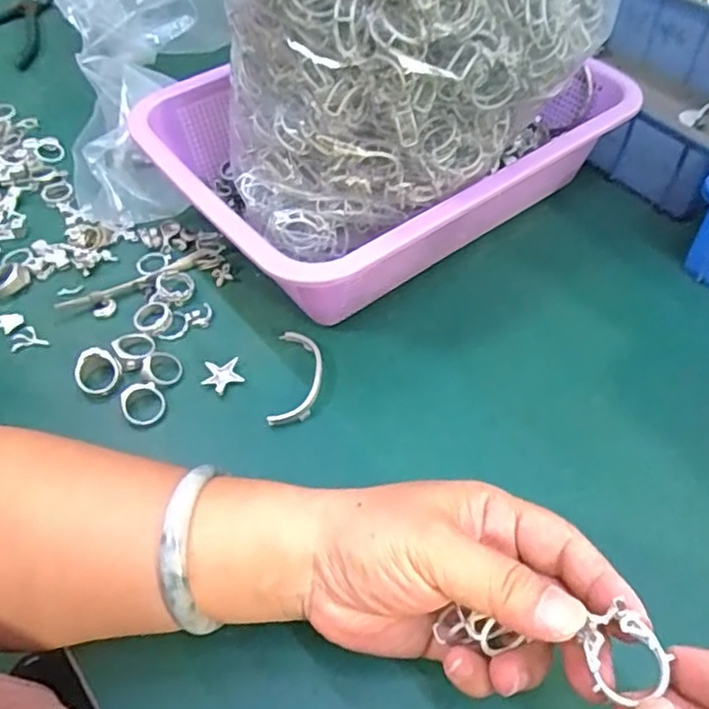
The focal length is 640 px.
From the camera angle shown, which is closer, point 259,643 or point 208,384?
point 259,643

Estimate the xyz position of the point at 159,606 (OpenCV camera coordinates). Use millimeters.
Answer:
(-80, 103, 269)

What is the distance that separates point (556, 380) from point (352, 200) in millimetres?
162

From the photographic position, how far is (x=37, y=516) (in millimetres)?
263

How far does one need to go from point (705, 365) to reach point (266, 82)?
1.009ft

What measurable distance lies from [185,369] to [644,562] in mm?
273

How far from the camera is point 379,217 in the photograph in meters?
0.37

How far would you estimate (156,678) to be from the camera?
0.954 ft

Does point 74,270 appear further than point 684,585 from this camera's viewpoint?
Yes

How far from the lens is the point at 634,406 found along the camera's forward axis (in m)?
0.37

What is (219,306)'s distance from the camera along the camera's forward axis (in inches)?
16.70

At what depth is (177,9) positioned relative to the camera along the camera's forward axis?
22.23 inches

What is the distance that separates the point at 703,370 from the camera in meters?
0.38

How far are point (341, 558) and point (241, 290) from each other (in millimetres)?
239

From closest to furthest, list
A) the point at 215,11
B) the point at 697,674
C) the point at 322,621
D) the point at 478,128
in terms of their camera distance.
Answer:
the point at 697,674 < the point at 322,621 < the point at 478,128 < the point at 215,11

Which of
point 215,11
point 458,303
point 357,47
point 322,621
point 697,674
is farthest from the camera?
point 215,11

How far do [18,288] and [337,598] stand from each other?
12.47 inches

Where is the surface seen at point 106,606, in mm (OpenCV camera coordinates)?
(-100, 102, 266)

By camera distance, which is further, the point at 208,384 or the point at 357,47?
the point at 208,384

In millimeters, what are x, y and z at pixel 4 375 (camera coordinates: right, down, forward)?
(-214, 12, 400)

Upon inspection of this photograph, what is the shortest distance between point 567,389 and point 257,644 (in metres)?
0.22

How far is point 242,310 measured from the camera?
1.381 feet

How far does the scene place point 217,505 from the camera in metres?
0.26
